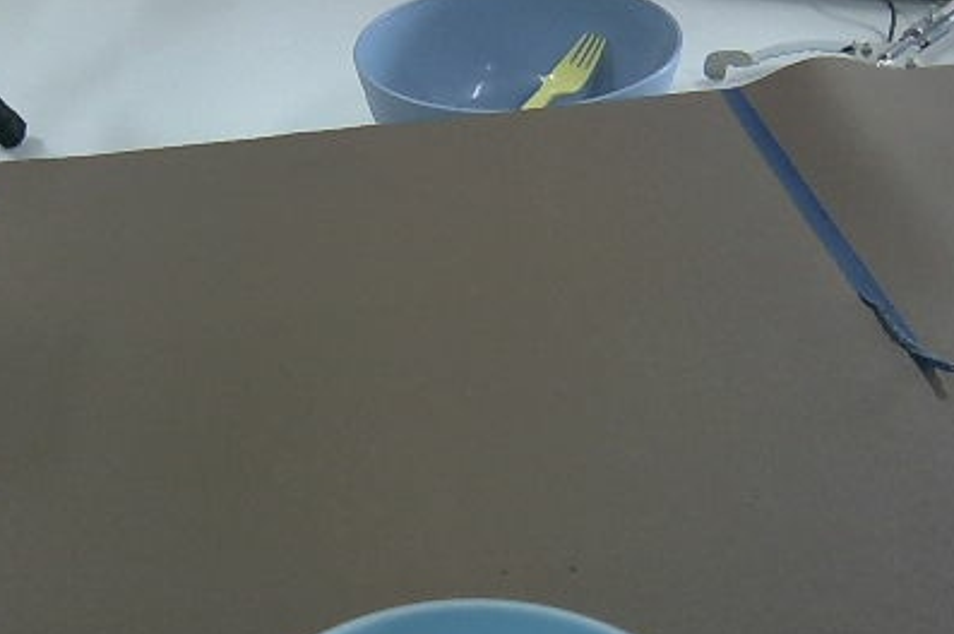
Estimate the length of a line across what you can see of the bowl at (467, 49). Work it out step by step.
Actual span ≈ 19.6 cm
Edges: (354, 62), (679, 27)
Span in pixels = √((679 − 354)² + (62 − 27)²) = 327 px
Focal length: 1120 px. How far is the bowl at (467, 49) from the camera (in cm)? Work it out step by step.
Distance = focal length × actual span / span in pixels = 1120 × 19.6 / 327 = 67.1 cm
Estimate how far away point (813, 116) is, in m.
0.552
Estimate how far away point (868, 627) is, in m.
0.326
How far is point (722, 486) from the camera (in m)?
0.373
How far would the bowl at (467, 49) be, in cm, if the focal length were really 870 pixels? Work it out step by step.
Distance = focal length × actual span / span in pixels = 870 × 19.6 / 327 = 52.1 cm
